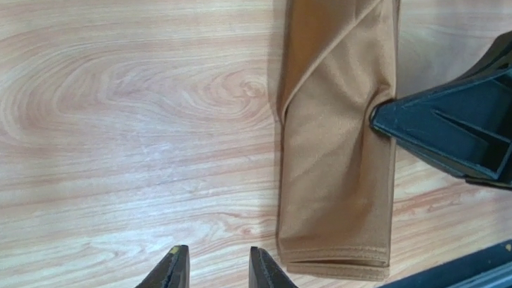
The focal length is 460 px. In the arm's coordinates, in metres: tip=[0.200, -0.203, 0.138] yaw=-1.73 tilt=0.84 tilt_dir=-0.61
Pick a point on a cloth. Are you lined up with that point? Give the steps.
Cloth: at (344, 13)
Spot straight below the gripper: (119, 203)
Error right in the picture ≈ 0.128 m
Error up in the picture ≈ 0.114 m
Picture right, in the arm's axes = (cos(yaw), sin(yaw)) = (cos(-1.73), sin(-1.73)) = (-0.159, -0.987)
Picture up, in the arm's axes = (-sin(yaw), cos(yaw)) = (0.987, -0.159)
Move = error right · picture right + error up · picture up = 0.128 · (-0.159, -0.987) + 0.114 · (0.987, -0.159) = (0.092, -0.144) m
Target = tip + move = (0.200, -0.203) + (0.092, -0.144) = (0.292, -0.347) m
Length of the move = √(0.092² + (-0.144)²) = 0.171 m
Lined up (within 0.02 m)? 0.171 ≥ 0.02, so no
